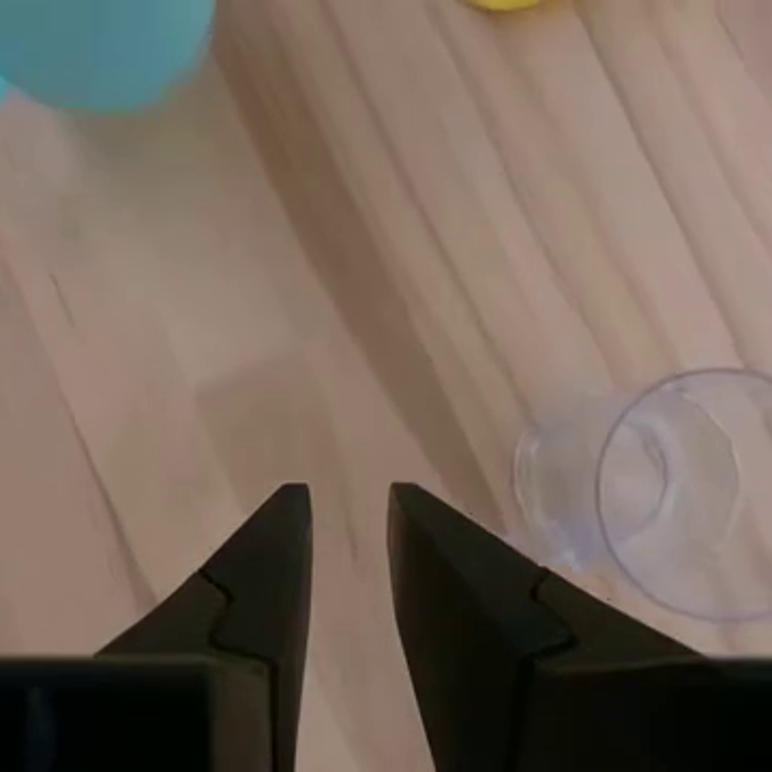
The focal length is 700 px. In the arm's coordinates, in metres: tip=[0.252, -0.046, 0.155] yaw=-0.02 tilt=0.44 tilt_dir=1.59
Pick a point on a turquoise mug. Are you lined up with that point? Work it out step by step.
Turquoise mug: at (91, 54)
Where the gripper would land: (329, 471)
Offset right in the picture ≈ -0.082 m
Offset up in the picture ≈ 0.142 m
Picture right, in the arm's axes = (cos(yaw), sin(yaw)) = (cos(-0.02), sin(-0.02)) = (1.000, -0.020)
Picture up, in the arm's axes = (-sin(yaw), cos(yaw)) = (0.020, 1.000)
Move = offset right × picture right + offset up × picture up = -0.082 × (1.000, -0.020) + 0.142 × (0.020, 1.000) = (-0.079, 0.144) m
Goal = tip + move = (0.252, -0.046) + (-0.079, 0.144) = (0.173, 0.098) m
Distance to move = √((-0.079)² + 0.144²) = 0.164 m
Lined up (within 0.02 m)? 0.164 ≥ 0.02, so no
